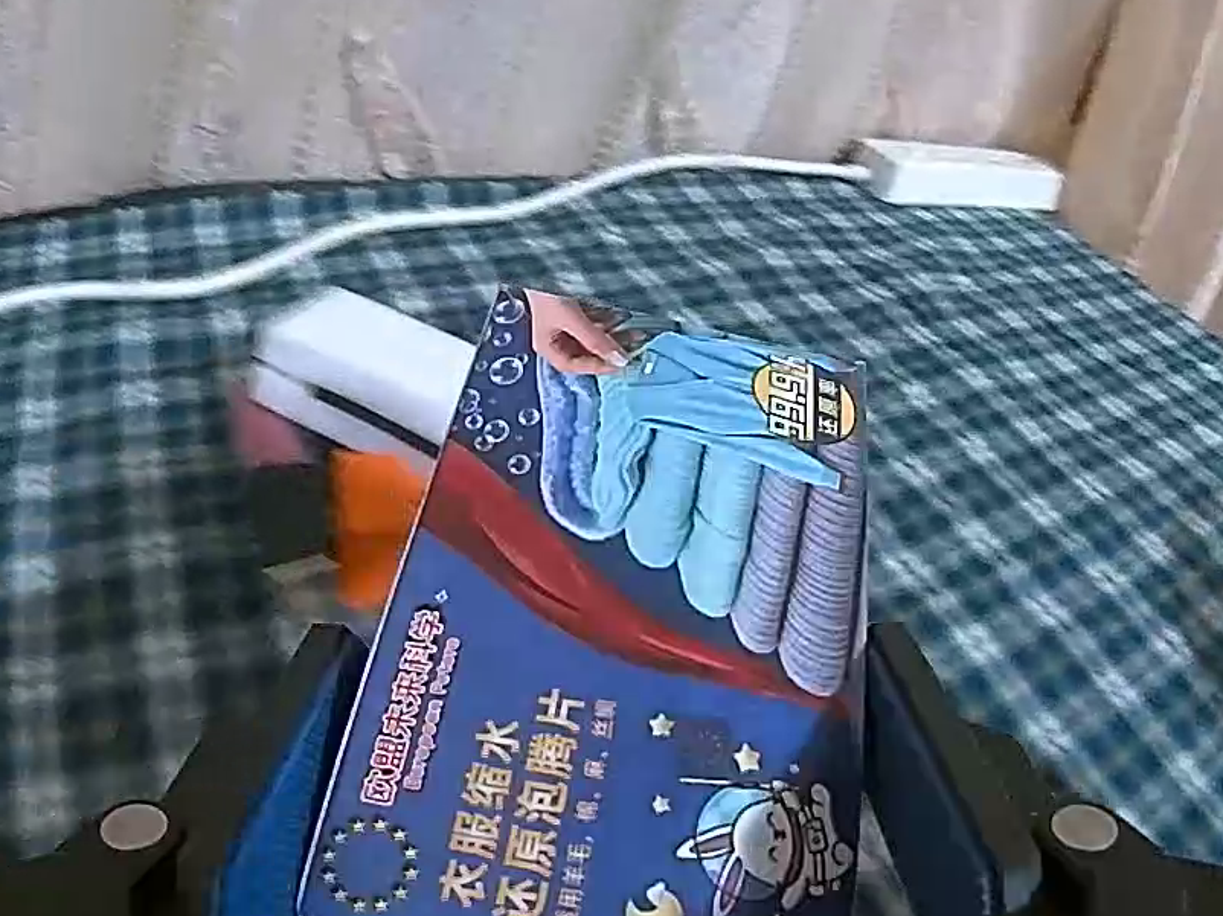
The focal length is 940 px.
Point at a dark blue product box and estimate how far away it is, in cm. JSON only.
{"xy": [595, 791], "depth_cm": 9.1}
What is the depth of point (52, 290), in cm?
34.0
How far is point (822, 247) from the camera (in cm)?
49.5
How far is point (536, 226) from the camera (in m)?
0.460
